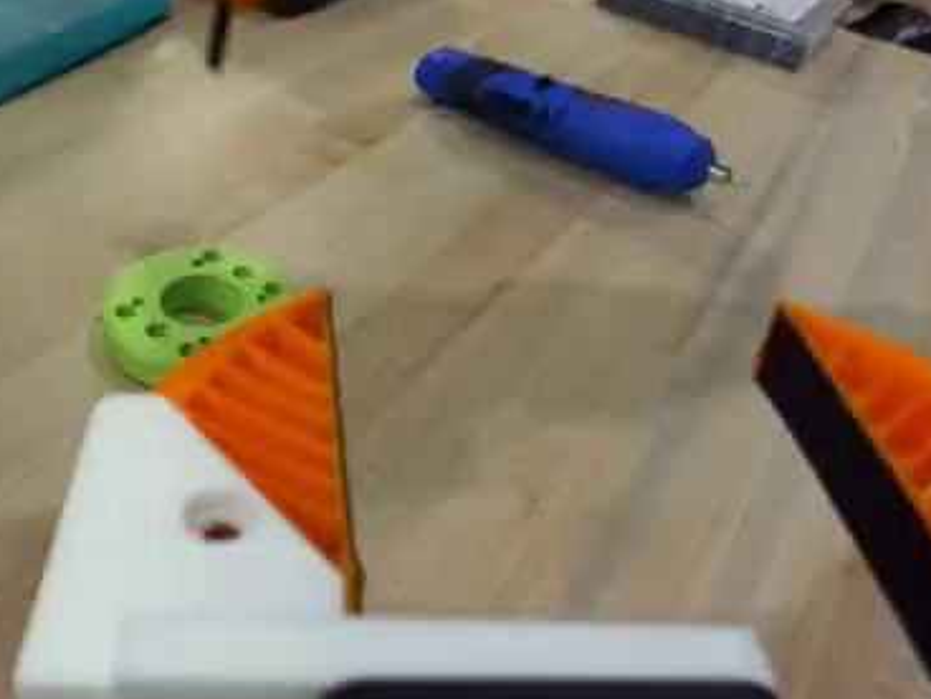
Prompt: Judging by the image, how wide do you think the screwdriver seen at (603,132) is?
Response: Approximately 0.042 m.

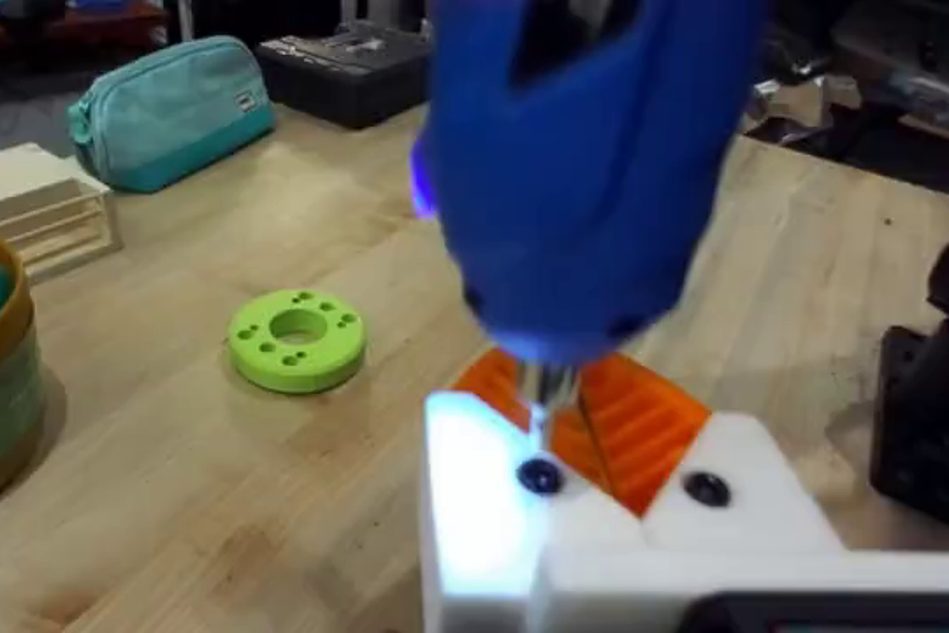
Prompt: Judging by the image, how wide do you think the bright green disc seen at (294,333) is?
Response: Approximately 0.085 m.

